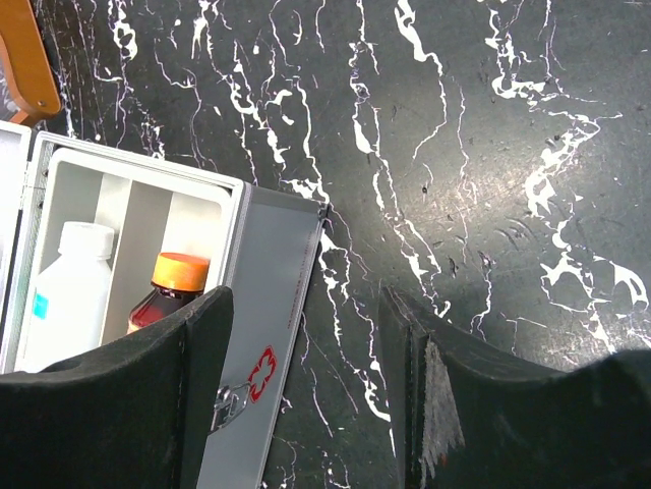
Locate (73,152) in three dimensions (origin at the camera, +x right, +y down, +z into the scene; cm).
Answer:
(-15.6, -5.9, 24.5)

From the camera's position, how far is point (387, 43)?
288mm

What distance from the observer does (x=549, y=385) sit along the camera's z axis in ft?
0.143

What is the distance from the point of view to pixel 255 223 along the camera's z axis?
0.705ft

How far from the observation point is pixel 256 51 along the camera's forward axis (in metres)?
0.327

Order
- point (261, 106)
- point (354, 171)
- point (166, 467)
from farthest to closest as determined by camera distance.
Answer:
point (261, 106) > point (354, 171) > point (166, 467)

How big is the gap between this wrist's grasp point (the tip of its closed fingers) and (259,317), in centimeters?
10.3

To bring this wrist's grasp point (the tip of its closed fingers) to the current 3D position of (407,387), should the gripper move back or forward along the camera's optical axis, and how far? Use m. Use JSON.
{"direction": "back", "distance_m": 0.047}

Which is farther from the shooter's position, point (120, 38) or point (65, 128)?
point (65, 128)

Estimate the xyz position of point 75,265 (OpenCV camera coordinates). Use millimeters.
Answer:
(-155, 11, 246)

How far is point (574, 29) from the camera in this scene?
245 mm

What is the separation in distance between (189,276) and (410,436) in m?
0.157

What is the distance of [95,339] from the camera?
0.247 metres

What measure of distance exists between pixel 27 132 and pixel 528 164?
0.318 meters

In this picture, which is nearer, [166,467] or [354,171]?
[166,467]

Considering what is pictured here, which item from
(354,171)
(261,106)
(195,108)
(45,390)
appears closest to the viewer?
(45,390)

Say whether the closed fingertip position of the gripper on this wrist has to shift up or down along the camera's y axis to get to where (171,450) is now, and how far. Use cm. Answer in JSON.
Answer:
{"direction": "down", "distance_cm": 2.7}

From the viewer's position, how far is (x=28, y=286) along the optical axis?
0.853 feet

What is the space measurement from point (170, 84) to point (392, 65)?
0.203 metres

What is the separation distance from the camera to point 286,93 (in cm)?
31.8

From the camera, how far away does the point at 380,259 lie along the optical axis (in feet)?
0.954

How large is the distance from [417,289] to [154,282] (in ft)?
0.561

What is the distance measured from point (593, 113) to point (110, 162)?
11.49 inches

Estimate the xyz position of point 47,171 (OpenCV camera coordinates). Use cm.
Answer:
(-17.9, -4.9, 25.4)

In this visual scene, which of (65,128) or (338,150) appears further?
(65,128)

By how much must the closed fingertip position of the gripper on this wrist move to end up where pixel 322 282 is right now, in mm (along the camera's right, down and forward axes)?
(6, 10, 158)

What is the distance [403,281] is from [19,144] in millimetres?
285
